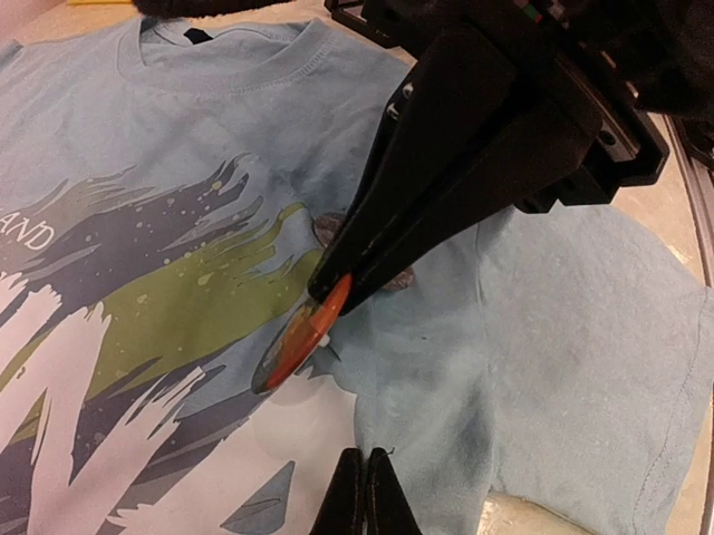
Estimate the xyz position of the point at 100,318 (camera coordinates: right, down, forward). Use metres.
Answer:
(-0.100, 0.020, 0.131)

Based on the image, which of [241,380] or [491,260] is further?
[491,260]

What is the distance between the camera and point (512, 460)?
0.120 meters

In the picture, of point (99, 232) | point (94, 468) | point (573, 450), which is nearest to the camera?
point (94, 468)

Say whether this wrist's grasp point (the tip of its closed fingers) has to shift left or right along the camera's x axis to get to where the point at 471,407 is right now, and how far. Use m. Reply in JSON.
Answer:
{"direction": "right", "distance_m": 0.038}

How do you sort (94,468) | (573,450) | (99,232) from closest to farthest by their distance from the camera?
(94,468)
(573,450)
(99,232)

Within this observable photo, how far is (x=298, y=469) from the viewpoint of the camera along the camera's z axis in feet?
0.375

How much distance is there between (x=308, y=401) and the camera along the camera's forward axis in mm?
125

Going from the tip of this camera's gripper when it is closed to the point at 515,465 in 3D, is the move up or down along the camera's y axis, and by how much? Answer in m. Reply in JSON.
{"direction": "down", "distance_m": 0.019}

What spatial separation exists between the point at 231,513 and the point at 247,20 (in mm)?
336

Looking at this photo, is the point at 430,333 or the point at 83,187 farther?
the point at 83,187

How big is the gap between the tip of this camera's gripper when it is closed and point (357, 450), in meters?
0.008

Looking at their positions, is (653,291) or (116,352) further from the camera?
(653,291)

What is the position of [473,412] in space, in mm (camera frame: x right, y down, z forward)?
(40, 50, 126)

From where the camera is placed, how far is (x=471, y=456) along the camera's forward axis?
0.386ft

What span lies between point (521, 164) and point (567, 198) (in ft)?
0.169

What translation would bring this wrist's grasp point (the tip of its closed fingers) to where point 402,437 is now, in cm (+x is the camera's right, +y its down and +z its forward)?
(1.3, 0.5, 2.7)

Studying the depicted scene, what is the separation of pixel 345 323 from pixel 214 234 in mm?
66

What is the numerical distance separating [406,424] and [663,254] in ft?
0.612

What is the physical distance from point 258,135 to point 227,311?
9.7 centimetres

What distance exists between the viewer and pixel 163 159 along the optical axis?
176 millimetres

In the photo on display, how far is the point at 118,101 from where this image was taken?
20.0cm

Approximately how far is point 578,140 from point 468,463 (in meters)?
0.103

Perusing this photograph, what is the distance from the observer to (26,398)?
10.9 cm

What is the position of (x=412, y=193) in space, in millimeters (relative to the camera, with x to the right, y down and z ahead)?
(13, -18, 92)

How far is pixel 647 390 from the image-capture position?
0.139m

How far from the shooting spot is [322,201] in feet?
0.559
